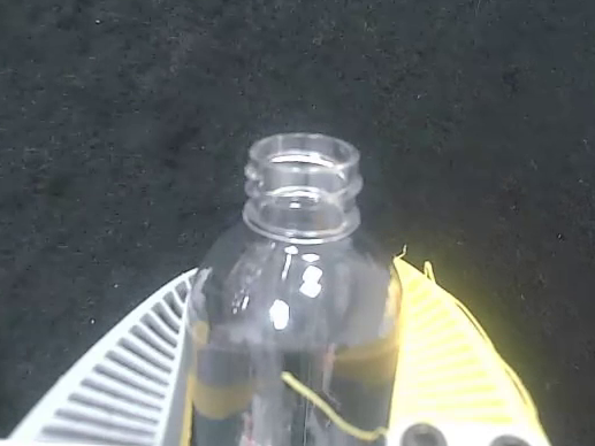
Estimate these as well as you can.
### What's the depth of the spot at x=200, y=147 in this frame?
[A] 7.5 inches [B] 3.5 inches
A

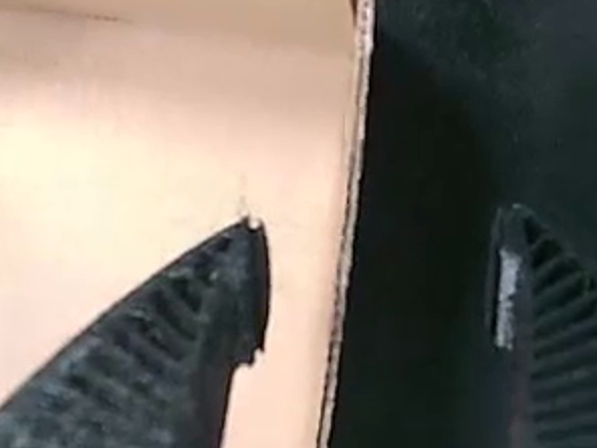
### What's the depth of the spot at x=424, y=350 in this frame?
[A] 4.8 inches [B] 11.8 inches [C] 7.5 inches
C

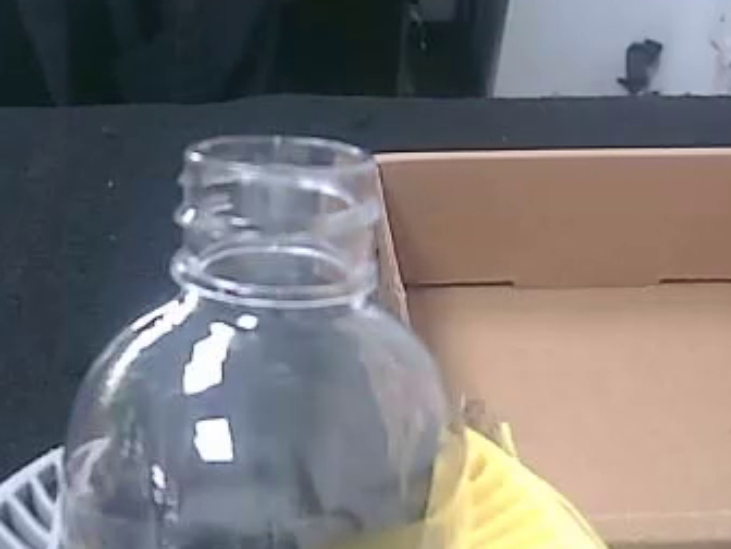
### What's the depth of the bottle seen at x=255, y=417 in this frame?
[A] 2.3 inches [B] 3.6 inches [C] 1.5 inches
B

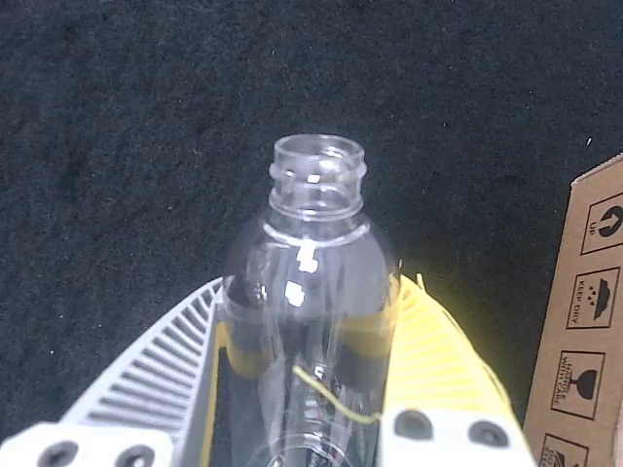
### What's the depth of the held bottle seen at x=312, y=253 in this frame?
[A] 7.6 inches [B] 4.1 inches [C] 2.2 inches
B

